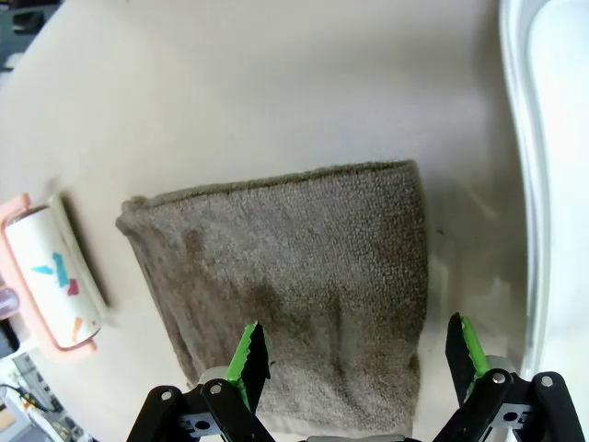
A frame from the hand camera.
Q: the camera and the cloth at (294,259) more than 0.06 m apart? True or false?
A: true
Q: the camera and the spot at (225,241) more than 0.3 m apart? True or false?
A: false
Q: the camera and the spot at (549,306) more than 0.3 m apart? True or false?
A: false
Q: the camera and the spot at (391,385) more than 0.2 m apart? True or false?
A: false
Q: the camera and the spot at (208,133) more than 0.07 m apart? True or false?
A: true
Q: the camera and the spot at (247,154) more than 0.063 m apart? True or false?
A: true
Q: What is the direct line distance between the cloth at (294,259) and the spot at (510,258)? Answer in a sentence.
A: The direct distance between the cloth at (294,259) and the spot at (510,258) works out to 0.094 m.
